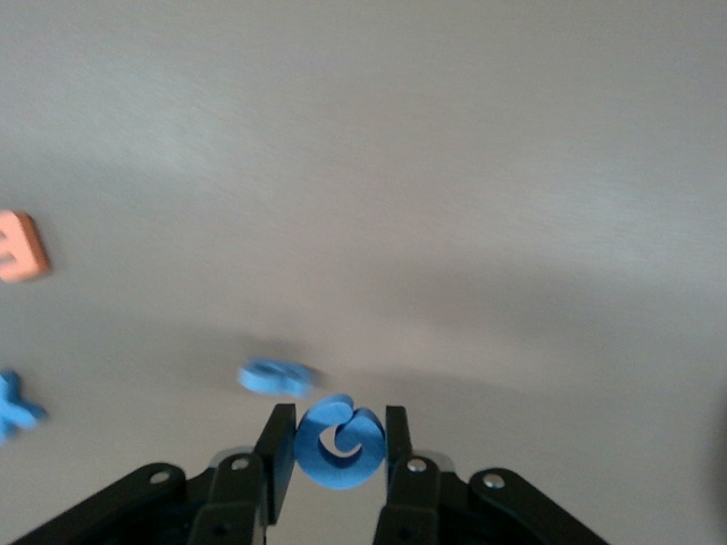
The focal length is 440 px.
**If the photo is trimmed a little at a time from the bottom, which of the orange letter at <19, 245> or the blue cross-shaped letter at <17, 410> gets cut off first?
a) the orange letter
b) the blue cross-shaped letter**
b)

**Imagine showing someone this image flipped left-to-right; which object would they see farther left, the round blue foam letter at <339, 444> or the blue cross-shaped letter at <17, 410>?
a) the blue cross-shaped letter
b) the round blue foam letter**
b)

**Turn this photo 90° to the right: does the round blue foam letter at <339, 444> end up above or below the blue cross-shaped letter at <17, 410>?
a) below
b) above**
a)

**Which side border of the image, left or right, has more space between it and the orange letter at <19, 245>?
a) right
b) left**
a)

